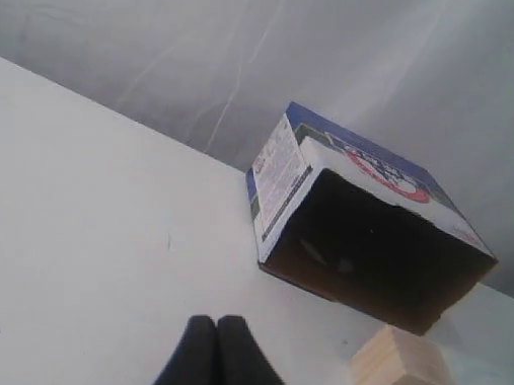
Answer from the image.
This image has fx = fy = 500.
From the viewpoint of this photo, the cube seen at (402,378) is 422 mm away.
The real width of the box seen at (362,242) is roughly 315 mm.
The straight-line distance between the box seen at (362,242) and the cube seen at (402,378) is 179 mm.
